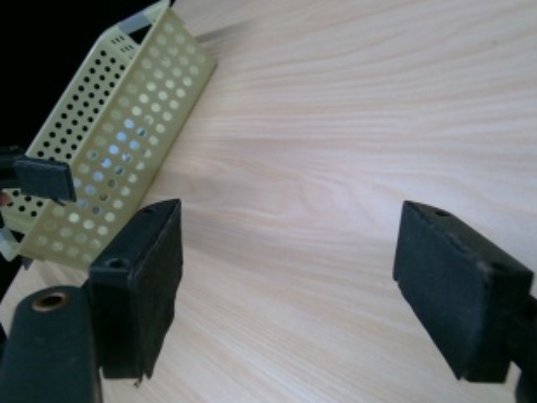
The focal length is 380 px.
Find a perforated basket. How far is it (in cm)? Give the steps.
Position in the image: (115, 121)
Edge pixels: (39, 258), (173, 13)
Apparent span = sqrt((173 - 39)^2 + (258 - 13)^2) = 279 px
True span: about 27.1 cm
Depth = focal length * true span / apparent span = 380 * 27.1 / 279 = 36.9 cm
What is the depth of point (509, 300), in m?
0.07
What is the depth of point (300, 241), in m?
0.23
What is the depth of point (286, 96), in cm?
31.3
